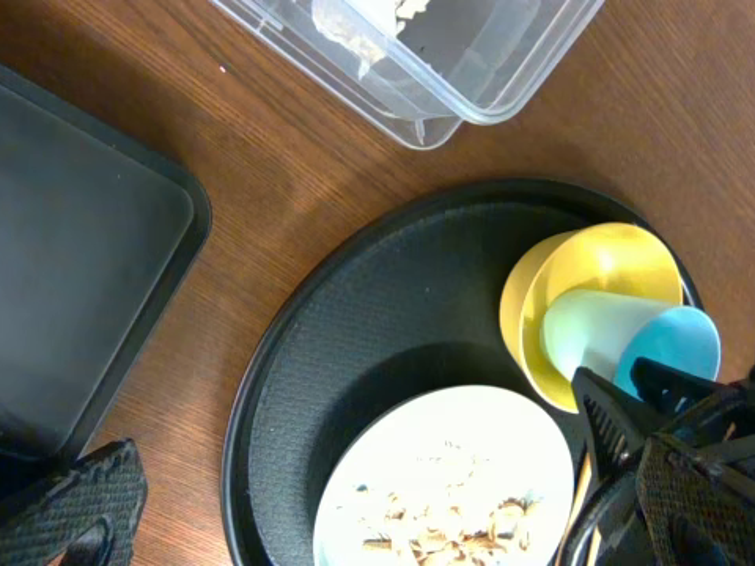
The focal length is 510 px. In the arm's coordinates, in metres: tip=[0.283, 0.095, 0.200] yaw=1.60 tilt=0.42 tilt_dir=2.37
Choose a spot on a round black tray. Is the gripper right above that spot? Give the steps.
Round black tray: pixel (383, 335)
Going straight down, the gripper lands at: (281, 283)
Offset right in the image: about 0.061 m
Offset up in the image: about -0.036 m
Image right, in the arm's axes = (cos(yaw), sin(yaw)) = (cos(1.60), sin(1.60)) = (-0.029, 1.000)
Image up, in the arm's axes = (-sin(yaw), cos(yaw)) = (-1.000, -0.029)
Move = offset right * image right + offset up * image up = 0.061 * (-0.029, 1.000) + (-0.036) * (-1.000, -0.029) = (0.034, 0.062) m
New position = tip + move = (0.283, 0.095) + (0.034, 0.062) = (0.317, 0.157) m
Length of the move = sqrt(0.034^2 + 0.062^2) = 0.071 m
Lined up (within 0.02 m)? 0.071 >= 0.02, so no
